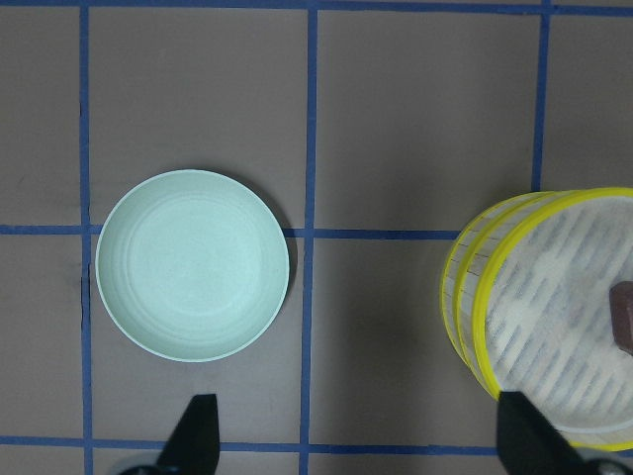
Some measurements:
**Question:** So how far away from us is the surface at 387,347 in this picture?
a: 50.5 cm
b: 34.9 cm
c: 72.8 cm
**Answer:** a

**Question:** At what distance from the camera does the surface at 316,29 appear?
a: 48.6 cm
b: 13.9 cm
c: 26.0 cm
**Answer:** a

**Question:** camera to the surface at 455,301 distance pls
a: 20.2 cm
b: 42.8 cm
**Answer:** b

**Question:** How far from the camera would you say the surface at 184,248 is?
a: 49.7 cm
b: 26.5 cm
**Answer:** a

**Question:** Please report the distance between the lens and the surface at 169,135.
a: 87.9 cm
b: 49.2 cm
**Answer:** b

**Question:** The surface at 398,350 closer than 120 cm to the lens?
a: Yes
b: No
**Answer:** a

